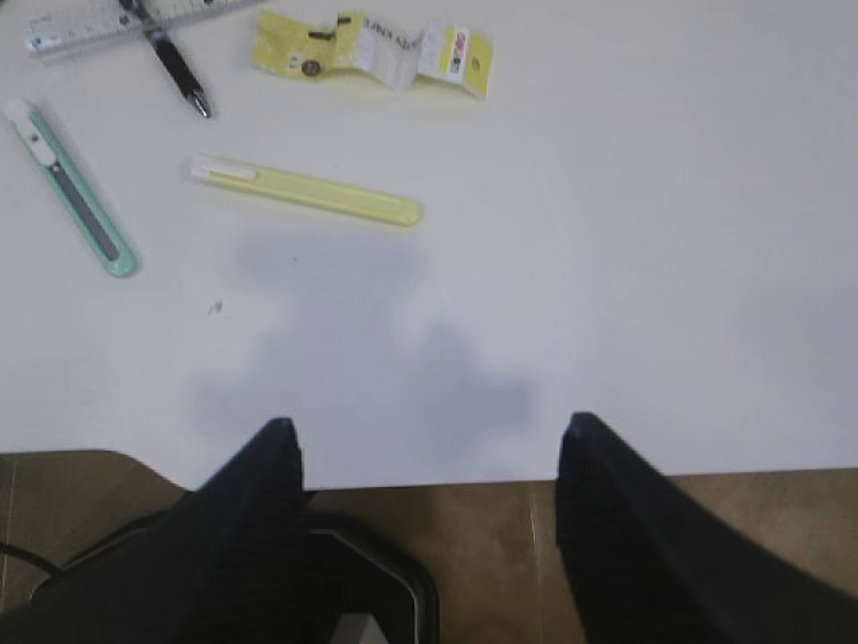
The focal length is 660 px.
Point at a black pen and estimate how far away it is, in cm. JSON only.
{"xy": [174, 63], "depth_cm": 38.5}
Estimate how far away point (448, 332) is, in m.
0.348
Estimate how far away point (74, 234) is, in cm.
36.7
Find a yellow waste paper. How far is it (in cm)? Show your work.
Pixel: (451, 52)
Opposite edges: (258, 37), (491, 62)
Size in pixels = √((491 - 258)² + (62 - 37)²) = 234 px
Actual size ≈ 13.8 cm
Depth = focal length · actual size / size in pixels = 660 · 13.8 / 234 = 38.9 cm
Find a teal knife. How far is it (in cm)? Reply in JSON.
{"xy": [94, 222], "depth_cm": 36.1}
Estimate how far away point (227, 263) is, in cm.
36.1
